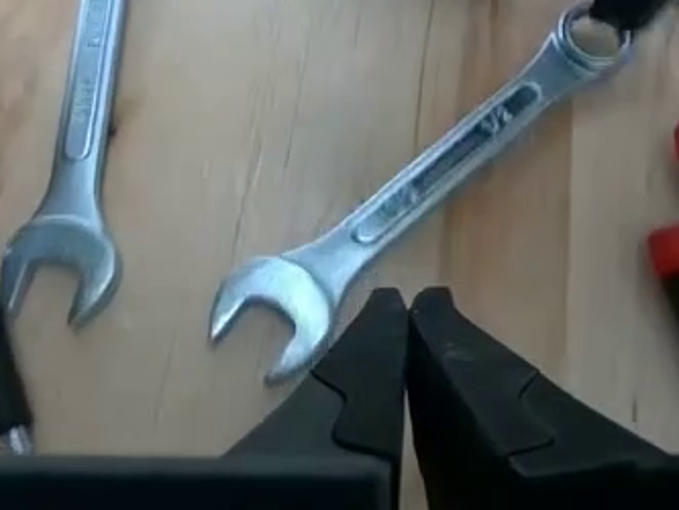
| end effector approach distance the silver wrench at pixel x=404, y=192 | 4.9 centimeters |
